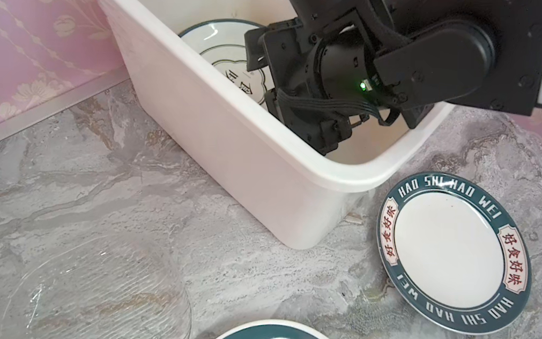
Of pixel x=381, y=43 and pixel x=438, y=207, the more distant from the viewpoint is pixel x=438, y=207.
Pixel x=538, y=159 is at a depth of 51.4 cm.
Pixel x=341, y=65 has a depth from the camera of 22.7 cm.
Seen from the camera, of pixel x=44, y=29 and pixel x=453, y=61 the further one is pixel x=44, y=29.
